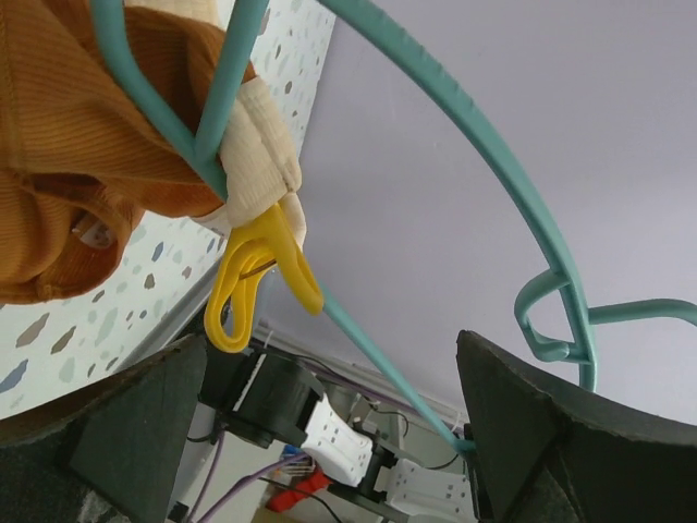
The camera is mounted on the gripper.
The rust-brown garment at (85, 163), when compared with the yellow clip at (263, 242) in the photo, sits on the left.
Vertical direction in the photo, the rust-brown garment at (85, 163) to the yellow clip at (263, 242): down.
